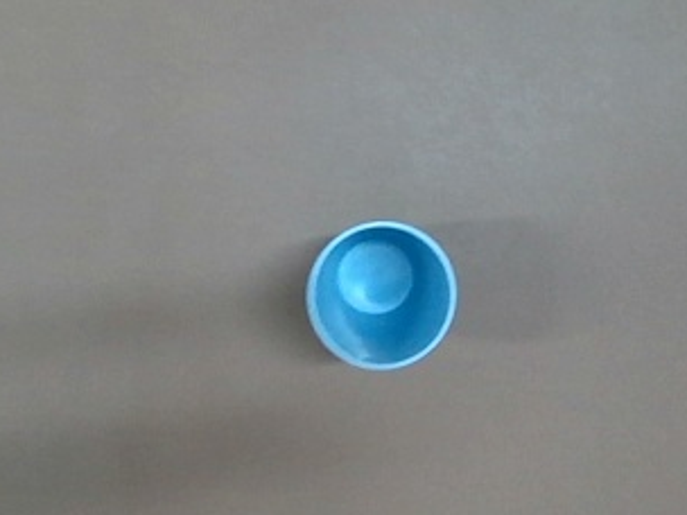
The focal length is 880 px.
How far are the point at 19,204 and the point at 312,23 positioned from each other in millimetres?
223

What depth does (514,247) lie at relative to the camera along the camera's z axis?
1.871ft

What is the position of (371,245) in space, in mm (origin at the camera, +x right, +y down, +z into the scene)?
(18, -8, 563)

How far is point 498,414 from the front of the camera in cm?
57.9

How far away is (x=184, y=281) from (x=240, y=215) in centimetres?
5.7

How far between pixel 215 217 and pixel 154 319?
0.257ft

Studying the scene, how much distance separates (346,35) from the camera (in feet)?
1.838

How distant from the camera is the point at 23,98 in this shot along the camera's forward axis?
1.852 ft

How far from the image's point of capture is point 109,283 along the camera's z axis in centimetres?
57.4

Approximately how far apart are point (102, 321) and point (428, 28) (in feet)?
0.931

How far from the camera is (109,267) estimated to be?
22.56 inches

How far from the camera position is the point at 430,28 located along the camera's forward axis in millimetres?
559

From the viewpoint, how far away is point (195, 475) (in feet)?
1.915

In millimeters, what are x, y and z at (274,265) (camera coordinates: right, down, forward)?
(-45, 6, 572)

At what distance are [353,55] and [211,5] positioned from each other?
0.313 feet

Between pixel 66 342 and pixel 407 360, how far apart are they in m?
0.240

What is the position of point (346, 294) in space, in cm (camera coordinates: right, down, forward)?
(0.2, 2.4, 56.8)

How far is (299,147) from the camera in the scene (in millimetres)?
566
